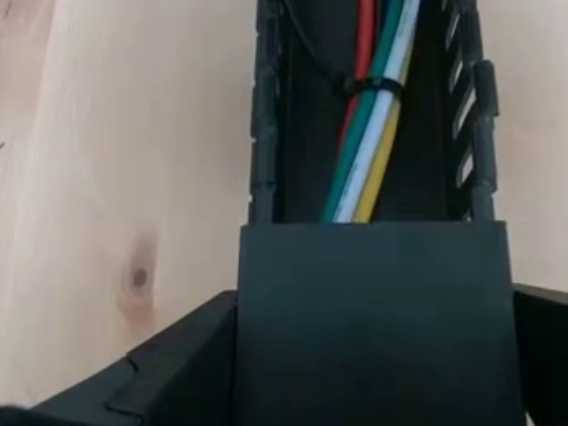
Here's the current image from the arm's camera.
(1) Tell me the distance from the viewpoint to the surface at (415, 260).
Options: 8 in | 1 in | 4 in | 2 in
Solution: 4 in
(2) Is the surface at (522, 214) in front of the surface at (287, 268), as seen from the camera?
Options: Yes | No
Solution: No
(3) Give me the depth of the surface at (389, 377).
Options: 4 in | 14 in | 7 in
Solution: 4 in
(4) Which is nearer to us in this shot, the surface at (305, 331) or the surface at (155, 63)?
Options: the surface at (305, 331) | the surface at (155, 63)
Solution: the surface at (305, 331)
